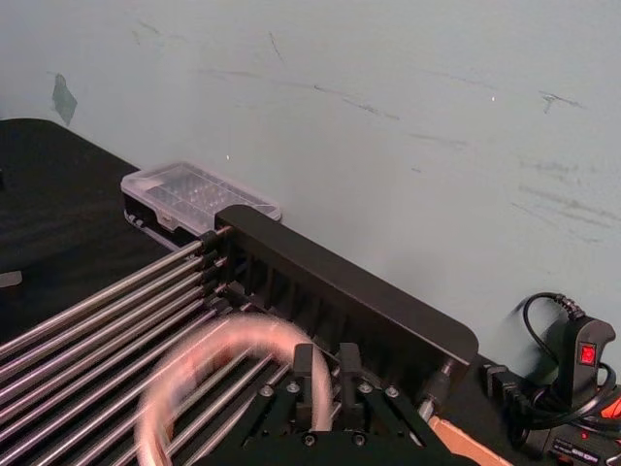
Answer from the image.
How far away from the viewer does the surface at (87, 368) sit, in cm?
25.8 cm
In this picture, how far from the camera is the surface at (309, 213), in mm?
396 mm
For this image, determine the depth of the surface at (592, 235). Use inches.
10.0 in
